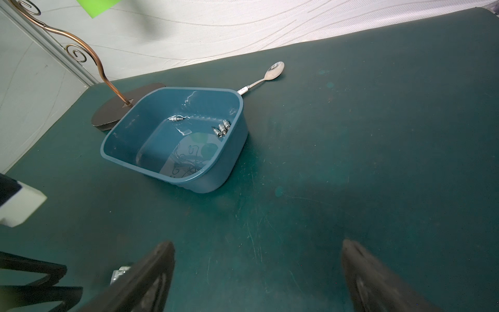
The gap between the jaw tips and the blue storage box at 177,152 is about 11.4in.
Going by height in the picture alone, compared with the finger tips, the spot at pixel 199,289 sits lower.
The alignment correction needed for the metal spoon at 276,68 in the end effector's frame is 2.0in to the right and 2.8in up.
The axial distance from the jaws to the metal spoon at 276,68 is 14.6in.
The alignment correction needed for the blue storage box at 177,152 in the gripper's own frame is 5.8in to the left and 2.4in down.
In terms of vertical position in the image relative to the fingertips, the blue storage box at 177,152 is further up.
